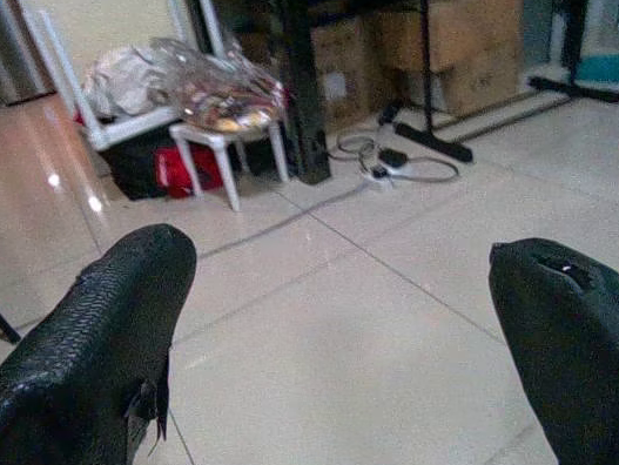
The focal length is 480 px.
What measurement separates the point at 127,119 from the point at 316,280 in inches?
33.62

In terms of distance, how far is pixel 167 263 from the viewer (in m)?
0.09

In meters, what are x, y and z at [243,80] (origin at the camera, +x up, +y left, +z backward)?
(0.404, 0.173, -1.263)

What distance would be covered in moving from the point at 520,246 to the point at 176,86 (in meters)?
1.37

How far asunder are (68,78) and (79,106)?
8.6cm

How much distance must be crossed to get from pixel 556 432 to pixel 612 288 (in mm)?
27

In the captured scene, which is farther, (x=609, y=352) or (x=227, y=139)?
(x=227, y=139)

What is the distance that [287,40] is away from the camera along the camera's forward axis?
50.03 inches

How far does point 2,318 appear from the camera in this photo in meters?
1.13

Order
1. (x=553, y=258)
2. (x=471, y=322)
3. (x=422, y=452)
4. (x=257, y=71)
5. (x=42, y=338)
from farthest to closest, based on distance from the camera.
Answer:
1. (x=257, y=71)
2. (x=471, y=322)
3. (x=422, y=452)
4. (x=553, y=258)
5. (x=42, y=338)

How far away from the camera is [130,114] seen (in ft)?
4.99

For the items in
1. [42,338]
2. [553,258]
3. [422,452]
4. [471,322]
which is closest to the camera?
[42,338]

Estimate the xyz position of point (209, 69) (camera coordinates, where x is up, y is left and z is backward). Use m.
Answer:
(0.414, 0.252, -1.206)

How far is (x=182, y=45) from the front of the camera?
1335 millimetres

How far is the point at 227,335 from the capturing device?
40.17 inches

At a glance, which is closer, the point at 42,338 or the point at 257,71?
the point at 42,338

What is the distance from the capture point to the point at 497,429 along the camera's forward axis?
0.76 m

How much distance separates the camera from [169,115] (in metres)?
1.51

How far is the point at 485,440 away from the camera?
2.465 ft

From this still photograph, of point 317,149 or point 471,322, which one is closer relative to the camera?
point 471,322

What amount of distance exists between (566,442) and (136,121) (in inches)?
62.04

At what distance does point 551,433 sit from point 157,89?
160.4cm

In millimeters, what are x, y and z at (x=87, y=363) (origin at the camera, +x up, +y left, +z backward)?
(-17, 29, -62)
